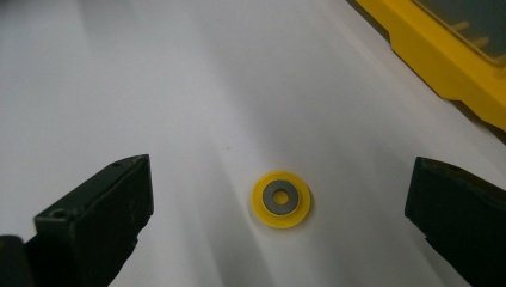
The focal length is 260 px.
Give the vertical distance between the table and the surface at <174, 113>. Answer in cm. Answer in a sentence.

Its height is 0.0 centimeters.

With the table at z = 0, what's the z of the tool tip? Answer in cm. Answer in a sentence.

The drop is 3.2 centimeters.

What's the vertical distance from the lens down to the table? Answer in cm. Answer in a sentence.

It's 13.5 centimeters up.

